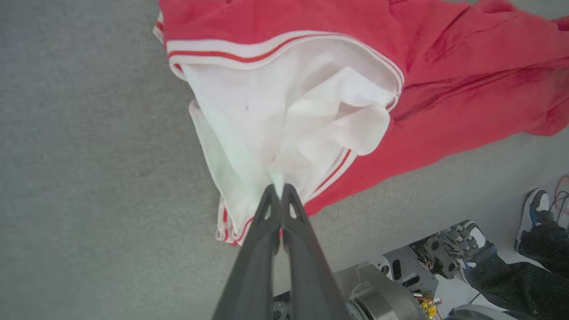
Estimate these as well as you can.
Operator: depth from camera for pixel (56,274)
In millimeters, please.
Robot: 173 mm
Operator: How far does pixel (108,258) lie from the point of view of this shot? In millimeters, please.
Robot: 181 mm
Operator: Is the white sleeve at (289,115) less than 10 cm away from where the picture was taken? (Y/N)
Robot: N
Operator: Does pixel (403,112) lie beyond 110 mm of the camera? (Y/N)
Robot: Y
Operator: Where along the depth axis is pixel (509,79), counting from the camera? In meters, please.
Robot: 0.222 m
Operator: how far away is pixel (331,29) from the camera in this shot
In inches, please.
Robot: 6.5 in
